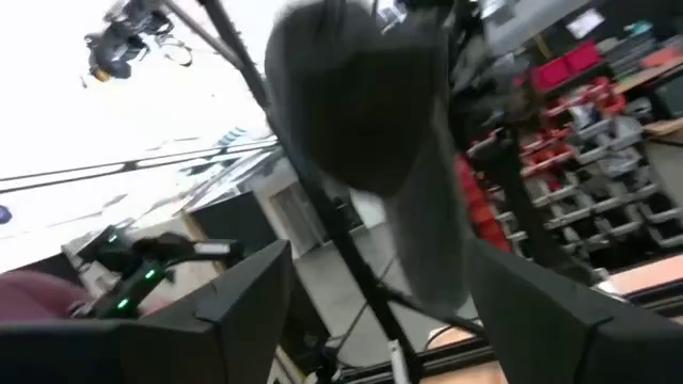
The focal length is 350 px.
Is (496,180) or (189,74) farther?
(189,74)

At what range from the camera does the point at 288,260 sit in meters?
0.098

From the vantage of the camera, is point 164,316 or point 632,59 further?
point 632,59

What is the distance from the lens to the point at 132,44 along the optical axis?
2723mm

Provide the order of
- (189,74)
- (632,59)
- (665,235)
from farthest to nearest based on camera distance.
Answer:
(632,59) → (189,74) → (665,235)

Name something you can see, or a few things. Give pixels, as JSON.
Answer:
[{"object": "hat", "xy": [358, 96]}]

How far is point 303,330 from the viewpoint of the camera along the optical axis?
91.5 centimetres

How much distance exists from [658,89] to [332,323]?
126.55 inches

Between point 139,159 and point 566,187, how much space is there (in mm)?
3326

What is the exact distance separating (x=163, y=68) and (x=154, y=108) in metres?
0.382

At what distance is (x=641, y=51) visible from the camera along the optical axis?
14.681 ft

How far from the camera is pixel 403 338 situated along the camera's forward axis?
79.5 centimetres

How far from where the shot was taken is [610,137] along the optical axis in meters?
1.998

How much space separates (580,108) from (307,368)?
2.129m

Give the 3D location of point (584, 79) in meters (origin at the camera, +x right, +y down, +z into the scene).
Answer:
(1.437, -0.686, 2.023)

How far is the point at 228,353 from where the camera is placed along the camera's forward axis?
0.063 metres

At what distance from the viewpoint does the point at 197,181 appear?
358.3 centimetres

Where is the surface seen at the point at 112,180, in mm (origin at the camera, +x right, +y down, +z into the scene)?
(-1862, -111, 2751)
